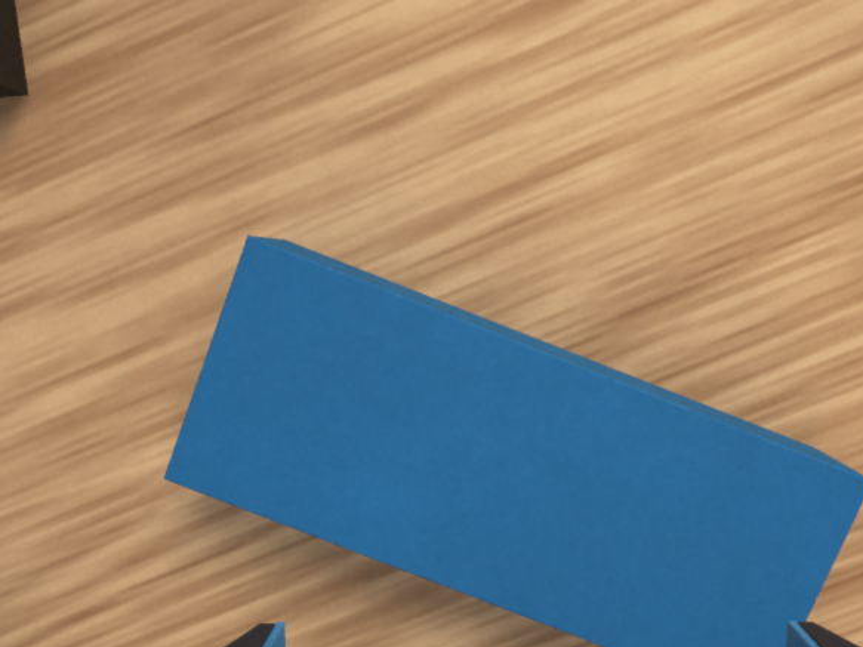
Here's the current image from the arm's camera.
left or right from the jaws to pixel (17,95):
left
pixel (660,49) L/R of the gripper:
right
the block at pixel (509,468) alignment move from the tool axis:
0.003 metres to the left, 0.019 metres up
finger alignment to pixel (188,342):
0.087 metres to the left, 0.045 metres up
